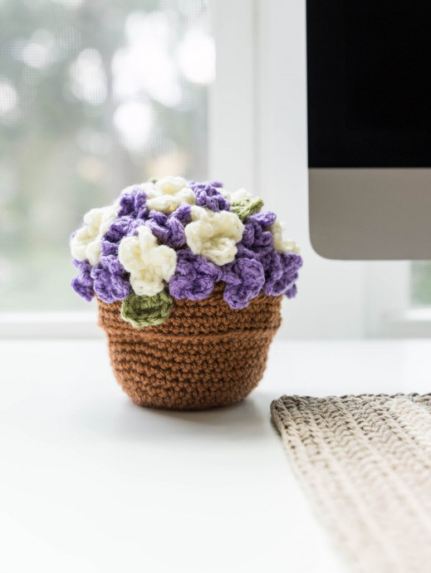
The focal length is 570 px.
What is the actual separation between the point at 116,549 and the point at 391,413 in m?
0.24

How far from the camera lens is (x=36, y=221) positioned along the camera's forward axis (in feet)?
3.00

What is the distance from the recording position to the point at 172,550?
0.77ft

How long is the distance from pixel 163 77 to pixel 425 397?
65cm

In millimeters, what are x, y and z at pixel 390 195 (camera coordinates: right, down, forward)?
(145, -75, 469)

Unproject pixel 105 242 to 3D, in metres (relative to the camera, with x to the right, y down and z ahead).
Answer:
(-0.08, -0.03, 0.42)

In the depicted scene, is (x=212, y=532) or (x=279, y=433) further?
(x=279, y=433)

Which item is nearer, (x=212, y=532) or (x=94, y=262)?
(x=212, y=532)

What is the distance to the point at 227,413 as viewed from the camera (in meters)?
0.45

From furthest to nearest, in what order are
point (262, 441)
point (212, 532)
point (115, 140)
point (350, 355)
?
point (115, 140) → point (350, 355) → point (262, 441) → point (212, 532)

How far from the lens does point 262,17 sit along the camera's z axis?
2.67 feet

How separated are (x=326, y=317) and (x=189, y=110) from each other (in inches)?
15.1

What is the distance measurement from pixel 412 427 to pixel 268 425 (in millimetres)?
100

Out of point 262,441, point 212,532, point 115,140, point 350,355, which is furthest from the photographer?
point 115,140

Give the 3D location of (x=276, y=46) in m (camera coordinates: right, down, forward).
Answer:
(0.09, -0.34, 0.80)

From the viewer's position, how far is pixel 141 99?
0.88 metres

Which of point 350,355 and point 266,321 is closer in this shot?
point 266,321

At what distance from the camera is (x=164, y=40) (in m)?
0.87

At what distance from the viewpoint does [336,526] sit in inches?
9.3

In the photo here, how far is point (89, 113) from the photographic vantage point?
2.92ft

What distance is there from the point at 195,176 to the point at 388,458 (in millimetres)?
656

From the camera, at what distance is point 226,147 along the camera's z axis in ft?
2.76

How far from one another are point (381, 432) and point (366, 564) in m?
0.17
